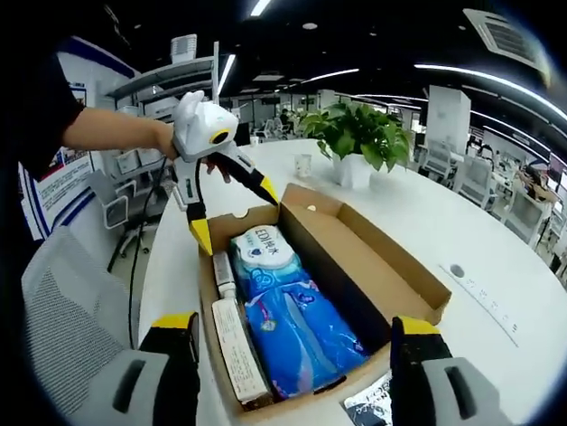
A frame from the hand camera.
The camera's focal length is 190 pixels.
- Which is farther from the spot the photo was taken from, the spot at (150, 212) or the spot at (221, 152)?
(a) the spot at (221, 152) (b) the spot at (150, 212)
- (b)
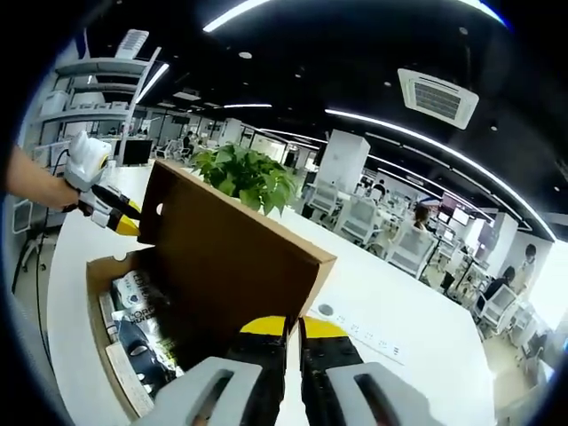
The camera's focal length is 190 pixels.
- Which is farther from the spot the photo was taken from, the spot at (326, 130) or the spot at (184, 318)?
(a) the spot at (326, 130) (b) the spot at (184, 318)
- (a)
